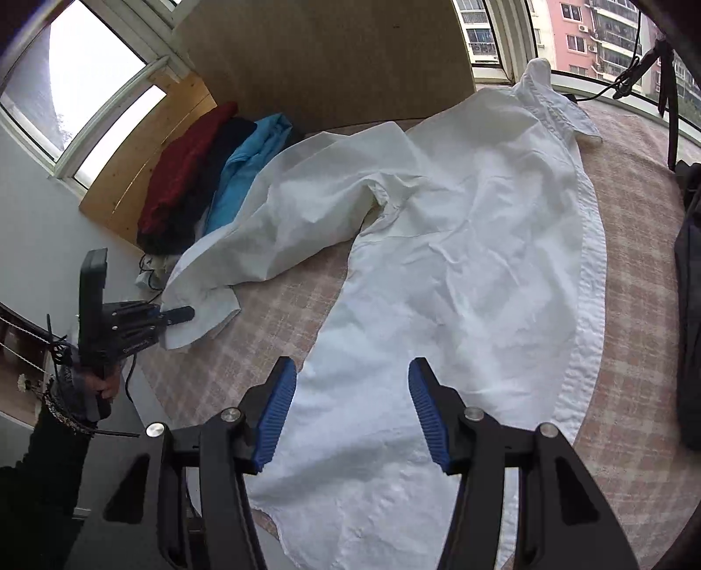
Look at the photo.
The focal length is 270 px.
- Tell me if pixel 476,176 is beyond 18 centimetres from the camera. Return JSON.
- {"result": true}
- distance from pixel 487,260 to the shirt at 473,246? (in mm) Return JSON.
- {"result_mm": 18}
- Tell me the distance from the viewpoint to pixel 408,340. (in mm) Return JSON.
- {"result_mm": 225}
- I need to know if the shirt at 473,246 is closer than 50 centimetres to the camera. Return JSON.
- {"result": true}
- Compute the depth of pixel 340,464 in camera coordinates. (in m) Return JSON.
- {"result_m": 0.200}
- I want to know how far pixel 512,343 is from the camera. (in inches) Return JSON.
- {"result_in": 7.2}
